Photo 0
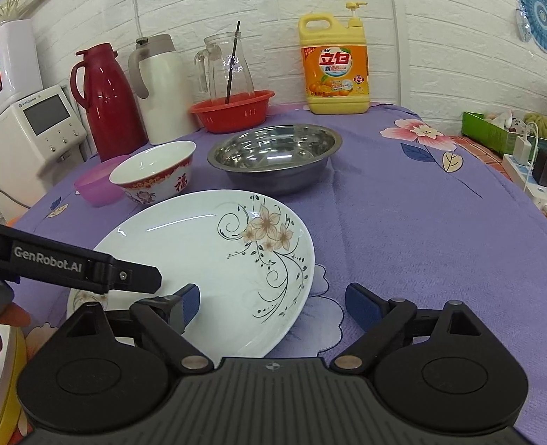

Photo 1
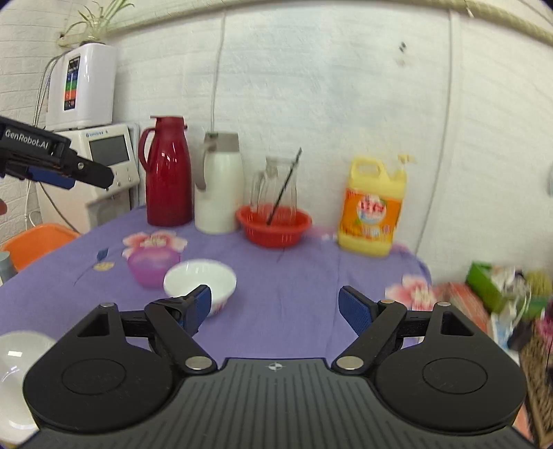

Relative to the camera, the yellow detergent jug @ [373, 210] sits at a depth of 57.7 centimetres.
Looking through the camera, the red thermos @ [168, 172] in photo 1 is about 62.3 centimetres away.
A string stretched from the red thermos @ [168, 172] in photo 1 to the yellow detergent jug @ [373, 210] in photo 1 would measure 52.3 centimetres.
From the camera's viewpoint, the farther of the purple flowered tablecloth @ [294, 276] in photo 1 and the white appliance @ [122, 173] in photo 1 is the white appliance.
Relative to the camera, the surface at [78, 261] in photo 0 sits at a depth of 10.2 centimetres.
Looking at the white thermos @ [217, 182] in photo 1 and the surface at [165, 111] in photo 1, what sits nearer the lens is the white thermos @ [217, 182] in photo 1.
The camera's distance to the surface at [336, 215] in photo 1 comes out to 72.1 centimetres.
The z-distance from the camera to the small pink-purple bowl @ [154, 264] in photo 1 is 44.4 centimetres.
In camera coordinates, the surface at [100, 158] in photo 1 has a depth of 62.6 centimetres.
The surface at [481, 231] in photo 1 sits 62.4 centimetres from the camera.
